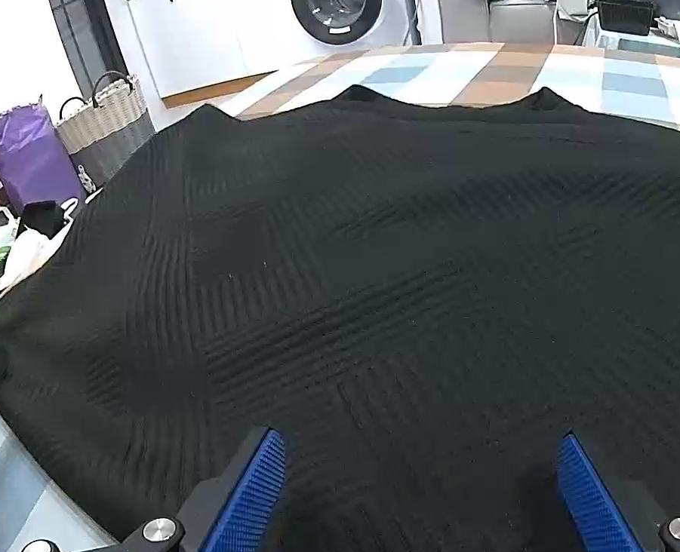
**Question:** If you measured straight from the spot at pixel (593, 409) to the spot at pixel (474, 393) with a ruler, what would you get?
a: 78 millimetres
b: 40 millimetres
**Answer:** b: 40 millimetres

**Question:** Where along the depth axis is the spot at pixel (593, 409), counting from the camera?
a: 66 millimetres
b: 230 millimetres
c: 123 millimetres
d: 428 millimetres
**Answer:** c: 123 millimetres

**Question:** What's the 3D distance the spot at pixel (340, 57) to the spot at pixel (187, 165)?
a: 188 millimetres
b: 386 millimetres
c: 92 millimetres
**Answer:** b: 386 millimetres

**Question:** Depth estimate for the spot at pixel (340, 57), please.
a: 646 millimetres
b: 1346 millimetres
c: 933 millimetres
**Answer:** a: 646 millimetres

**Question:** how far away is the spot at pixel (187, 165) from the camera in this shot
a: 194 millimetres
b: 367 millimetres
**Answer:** b: 367 millimetres

